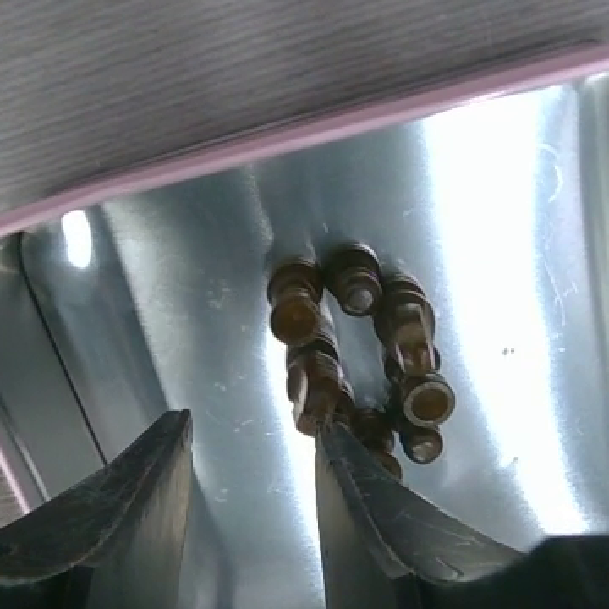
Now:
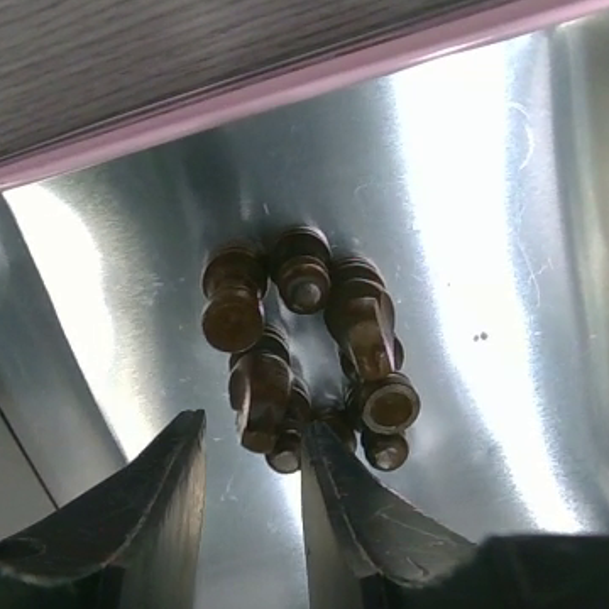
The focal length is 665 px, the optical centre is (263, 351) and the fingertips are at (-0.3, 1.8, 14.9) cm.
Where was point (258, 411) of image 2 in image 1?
[315, 399]
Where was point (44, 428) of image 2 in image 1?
[114, 414]
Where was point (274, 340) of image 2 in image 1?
[325, 343]
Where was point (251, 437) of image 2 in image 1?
[307, 421]
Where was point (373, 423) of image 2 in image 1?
[412, 416]
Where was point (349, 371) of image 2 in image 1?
[391, 372]
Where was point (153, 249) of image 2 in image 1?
[224, 258]
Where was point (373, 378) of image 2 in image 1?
[415, 373]
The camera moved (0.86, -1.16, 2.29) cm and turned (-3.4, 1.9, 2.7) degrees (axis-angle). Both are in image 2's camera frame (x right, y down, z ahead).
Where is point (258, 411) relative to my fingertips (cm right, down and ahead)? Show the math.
In image 1: (315, 399)
Lens distortion: small
With the camera's turn undone = (315, 399) rotated by (3.4, -1.9, -2.7) degrees = (294, 357)
Parallax in y = 357 − 411 = -54 px
Pixels from centre = 357 − 351 = 6 px
Depth = (focal length × move down − pixels from centre × move ahead) ÷ parallax = (665 × (-1.16) − 6 × 2.29) ÷ (-54) = (-771.4 − 13.74) ÷ (-54) = -785.14 ÷ (-54) = 14.5 cm
Right of the camera = (x − centre x) × depth ÷ focal length = (258 − 263) × 14.5 ÷ 665 = -0.1 cm
Down from the camera = (y − centre y) × depth ÷ focal length = (411 − 351) × 14.5 ÷ 665 = 1.3 cm
From the fingertips = (right, down, depth) − fingertips = (-0.1, 1.3, 14.5) − (-0.3, 1.8, 14.9) = (0.2, -0.5, -0.4) cm
Would the fingertips close on that exact spot? yes
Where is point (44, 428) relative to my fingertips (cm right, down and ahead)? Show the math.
In image 1: (114, 414)
Lens distortion: small
With the camera's turn undone = (114, 414) rotated by (3.4, -1.9, -2.7) degrees = (94, 382)
Parallax in x = 94 − 44 = 50 px
Pixels from centre = 94 − 263 = -169 px
Depth = (focal length × move right − pixels from centre × move ahead) ÷ parallax = (665 × 0.86 − (-169) × 2.29) ÷ 50 = (571.9 − (-387.01)) ÷ 50 = 958.91 ÷ 50 = 19.2 cm
Right of the camera = (x − centre x) × depth ÷ focal length = (44 − 263) × 19.2 ÷ 665 = -6.3 cm
Down from the camera = (y − centre y) × depth ÷ focal length = (428 − 351) × 19.2 ÷ 665 = 2.2 cm
From the fingertips = (right, down, depth) − fingertips = (-6.3, 2.2, 19.2) − (-0.3, 1.8, 14.9) = (-6.0, 0.4, 4.3) cm
Would the fingertips close on that exact spot? no
